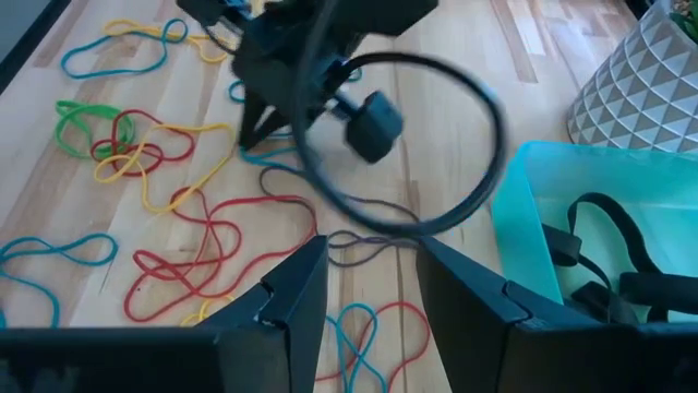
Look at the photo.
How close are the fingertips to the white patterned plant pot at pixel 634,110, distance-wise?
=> 299 mm
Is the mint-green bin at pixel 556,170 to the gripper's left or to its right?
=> right
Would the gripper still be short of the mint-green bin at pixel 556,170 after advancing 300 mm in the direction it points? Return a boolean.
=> false
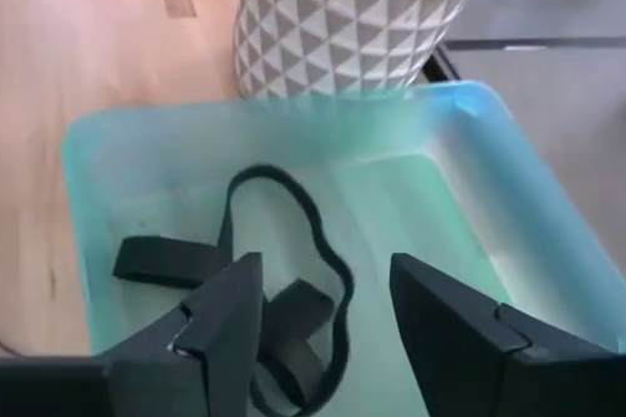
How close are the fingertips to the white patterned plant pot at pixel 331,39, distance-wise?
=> 147 mm
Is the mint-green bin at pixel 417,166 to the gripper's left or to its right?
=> right
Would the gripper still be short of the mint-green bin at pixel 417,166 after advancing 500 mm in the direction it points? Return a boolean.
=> false
